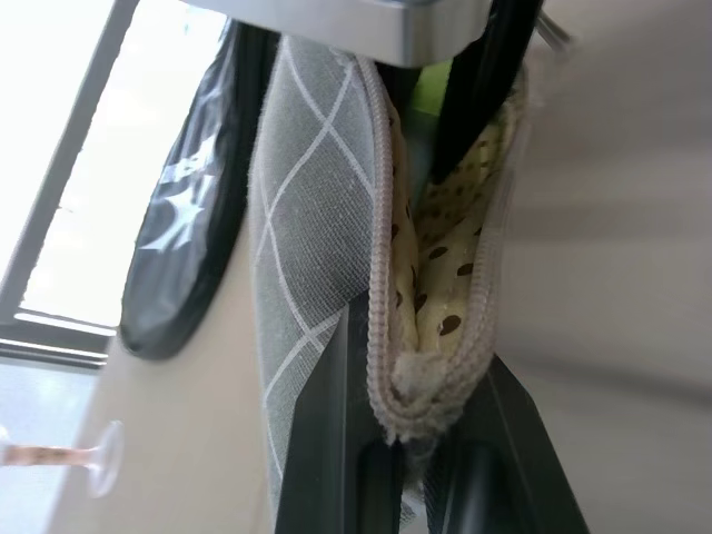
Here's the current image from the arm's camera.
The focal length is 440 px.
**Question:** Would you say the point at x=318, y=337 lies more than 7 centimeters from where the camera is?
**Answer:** yes

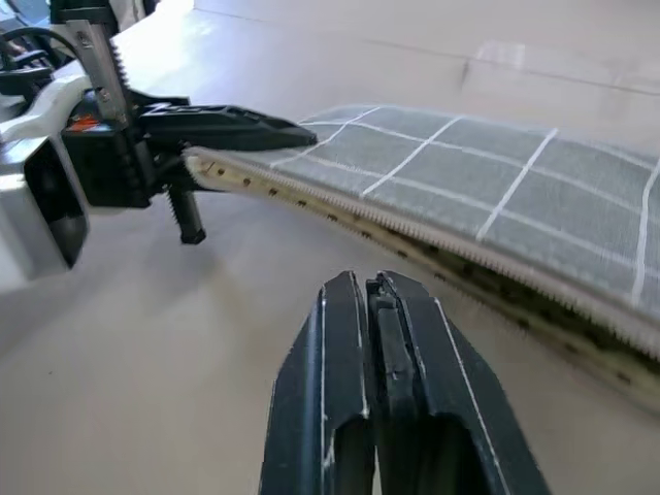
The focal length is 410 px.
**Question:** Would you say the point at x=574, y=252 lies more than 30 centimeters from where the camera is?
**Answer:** no

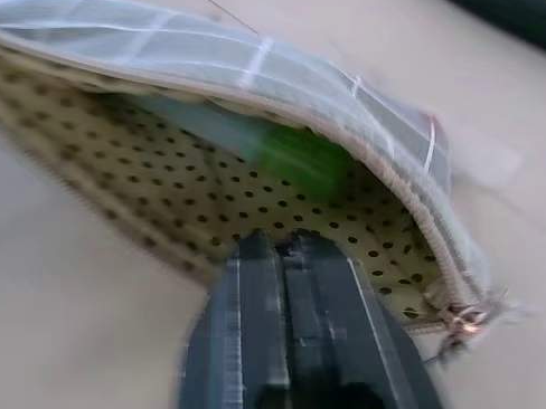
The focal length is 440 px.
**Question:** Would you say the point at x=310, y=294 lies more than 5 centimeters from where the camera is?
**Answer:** yes

